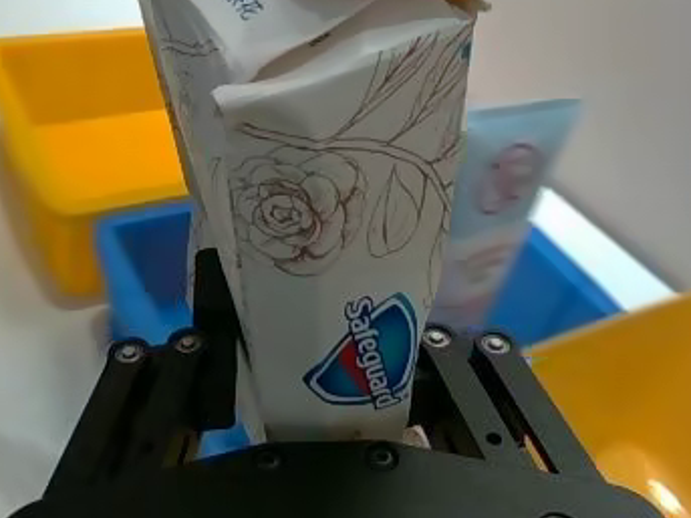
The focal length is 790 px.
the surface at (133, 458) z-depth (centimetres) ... 13.3
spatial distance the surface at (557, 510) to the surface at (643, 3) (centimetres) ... 46.8
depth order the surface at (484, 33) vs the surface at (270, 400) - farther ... surface at (484, 33)
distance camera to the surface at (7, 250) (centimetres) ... 46.8
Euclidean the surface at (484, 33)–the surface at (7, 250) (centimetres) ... 40.0
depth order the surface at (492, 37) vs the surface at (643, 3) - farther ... surface at (492, 37)
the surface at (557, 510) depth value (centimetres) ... 11.6
